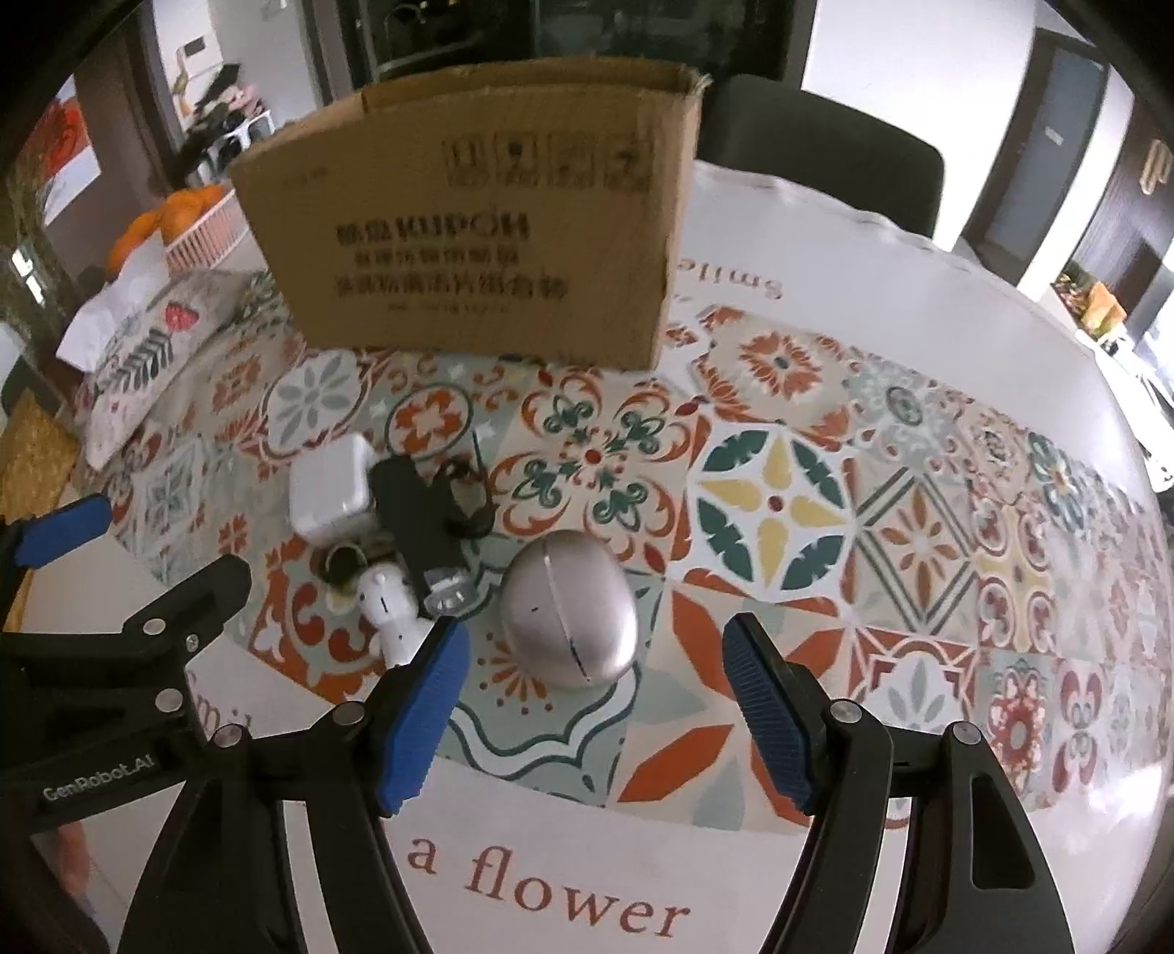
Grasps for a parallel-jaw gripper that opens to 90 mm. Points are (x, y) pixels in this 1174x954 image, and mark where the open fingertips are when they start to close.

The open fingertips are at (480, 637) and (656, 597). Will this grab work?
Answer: Yes

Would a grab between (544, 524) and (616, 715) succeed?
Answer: Yes

